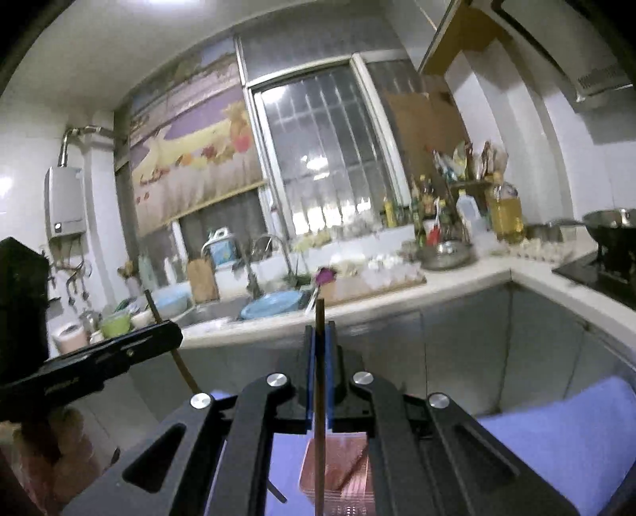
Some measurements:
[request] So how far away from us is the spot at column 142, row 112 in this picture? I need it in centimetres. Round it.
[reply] 116
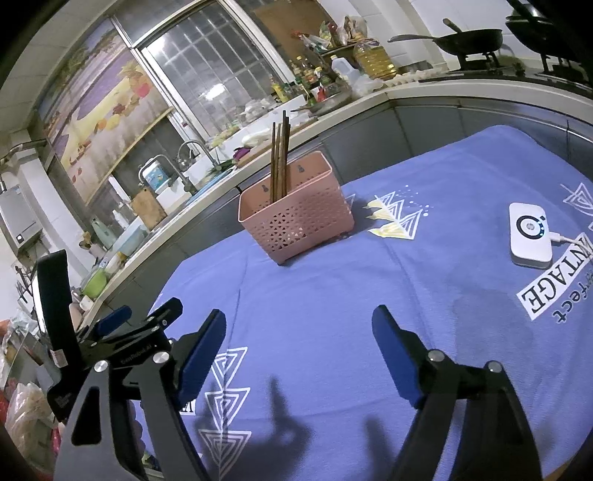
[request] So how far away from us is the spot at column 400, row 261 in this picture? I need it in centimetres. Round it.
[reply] 26
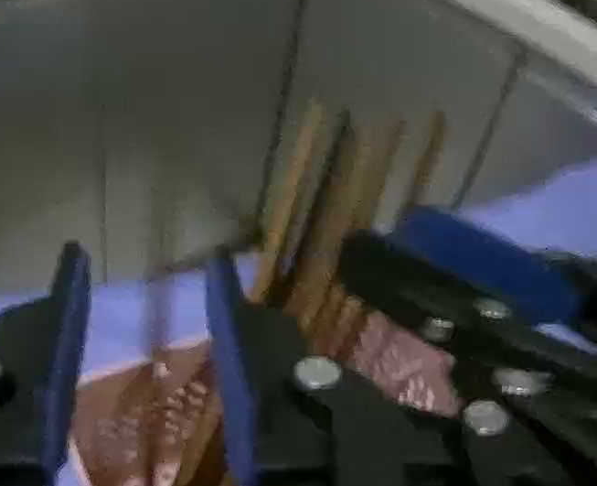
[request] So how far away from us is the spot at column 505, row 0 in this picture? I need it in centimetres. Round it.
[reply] 62
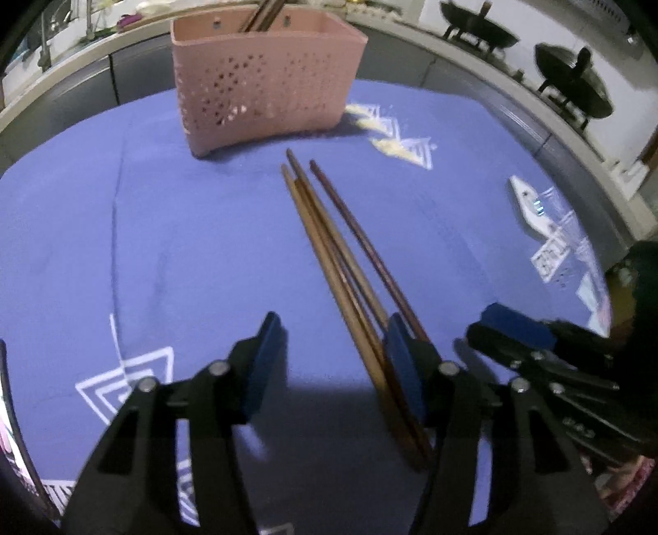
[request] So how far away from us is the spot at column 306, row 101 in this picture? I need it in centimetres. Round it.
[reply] 19
